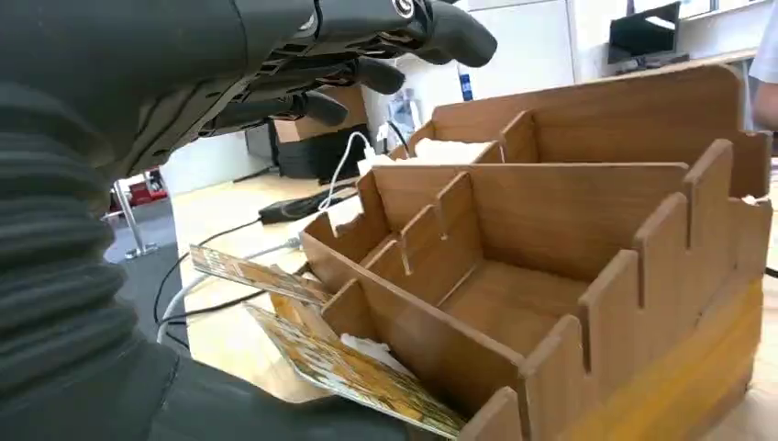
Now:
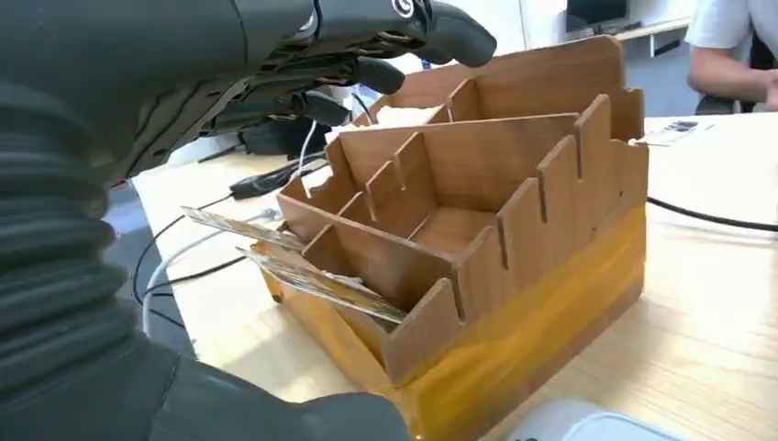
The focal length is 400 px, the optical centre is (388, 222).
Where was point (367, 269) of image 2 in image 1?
[397, 338]
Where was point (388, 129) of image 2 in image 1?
[429, 165]
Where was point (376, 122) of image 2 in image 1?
[414, 156]
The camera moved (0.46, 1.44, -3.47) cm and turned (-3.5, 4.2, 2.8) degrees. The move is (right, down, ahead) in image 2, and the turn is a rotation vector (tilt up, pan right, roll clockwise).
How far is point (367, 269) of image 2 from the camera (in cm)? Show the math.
In image 1: (397, 338)
Lens distortion: small
With the camera's turn undone = (397, 338) rotated by (3.5, -4.2, -2.8) degrees = (373, 312)
Disparity in y = 312 - 269 = 43 px
Pixels from centre = 312 - 222 = 90 px
Depth = (focal length * move down - pixels from centre * move ahead) / disparity = (400 * 1.44 - 90 * (-3.47)) / 43 = (576 - (-312.3)) / 43 = 888.3 / 43 = 20.7 cm
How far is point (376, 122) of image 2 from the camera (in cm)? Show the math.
In image 1: (414, 156)
Lens distortion: small
With the camera's turn undone = (414, 156) rotated by (3.5, -4.2, -2.8) degrees = (381, 130)
Disparity in y = 130 - 122 = 8 px, too small to triangulate
Depth by eye ~ 32.1 cm
